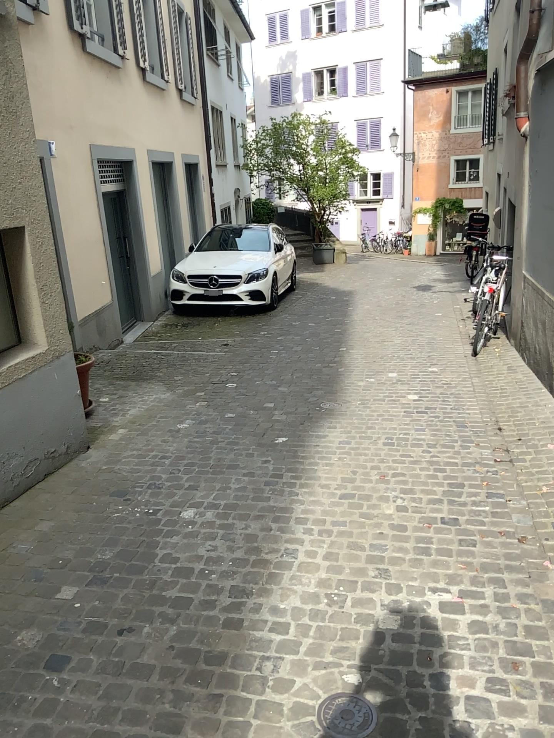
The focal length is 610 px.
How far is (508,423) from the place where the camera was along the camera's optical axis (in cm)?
434

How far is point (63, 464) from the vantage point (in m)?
3.95

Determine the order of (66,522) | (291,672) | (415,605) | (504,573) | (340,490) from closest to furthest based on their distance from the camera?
(291,672), (415,605), (504,573), (66,522), (340,490)

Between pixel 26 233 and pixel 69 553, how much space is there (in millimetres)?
1873

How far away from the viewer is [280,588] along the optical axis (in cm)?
256

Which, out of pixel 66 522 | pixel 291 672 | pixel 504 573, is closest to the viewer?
pixel 291 672

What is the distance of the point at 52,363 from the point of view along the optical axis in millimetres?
3879

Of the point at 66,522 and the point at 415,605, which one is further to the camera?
the point at 66,522

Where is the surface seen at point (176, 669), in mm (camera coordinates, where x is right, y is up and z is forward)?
(-346, -1070, 2129)

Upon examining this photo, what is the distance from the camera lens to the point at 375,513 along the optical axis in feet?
10.4

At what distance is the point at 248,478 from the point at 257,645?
1444 millimetres

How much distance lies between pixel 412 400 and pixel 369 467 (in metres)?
1.40

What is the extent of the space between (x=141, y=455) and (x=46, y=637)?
1.77 meters

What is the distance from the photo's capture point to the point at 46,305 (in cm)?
383

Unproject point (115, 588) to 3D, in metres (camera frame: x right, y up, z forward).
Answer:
(-0.68, -0.96, 2.60)

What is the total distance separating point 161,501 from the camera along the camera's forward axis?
336cm

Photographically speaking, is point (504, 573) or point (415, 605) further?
point (504, 573)

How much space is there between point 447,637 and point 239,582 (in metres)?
0.86

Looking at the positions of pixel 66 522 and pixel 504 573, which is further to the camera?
pixel 66 522

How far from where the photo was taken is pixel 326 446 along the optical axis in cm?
410

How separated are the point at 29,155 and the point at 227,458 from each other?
84.4 inches

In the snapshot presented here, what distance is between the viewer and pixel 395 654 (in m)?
2.17

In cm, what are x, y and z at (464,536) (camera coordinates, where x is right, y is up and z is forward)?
(90, -83, 291)
